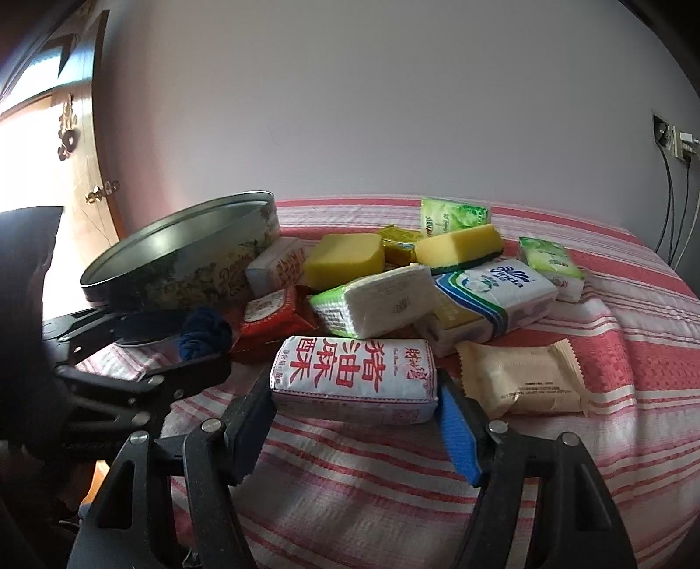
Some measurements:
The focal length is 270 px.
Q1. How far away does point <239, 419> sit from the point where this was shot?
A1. 3.0 inches

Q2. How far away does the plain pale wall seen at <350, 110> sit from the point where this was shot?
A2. 17.2 inches

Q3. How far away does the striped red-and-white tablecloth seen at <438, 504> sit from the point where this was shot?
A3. 3.4 inches

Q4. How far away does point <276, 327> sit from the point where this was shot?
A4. 6.6 inches

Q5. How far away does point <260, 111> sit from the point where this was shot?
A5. 18.7 inches

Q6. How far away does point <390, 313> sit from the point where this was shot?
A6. 4.7 inches

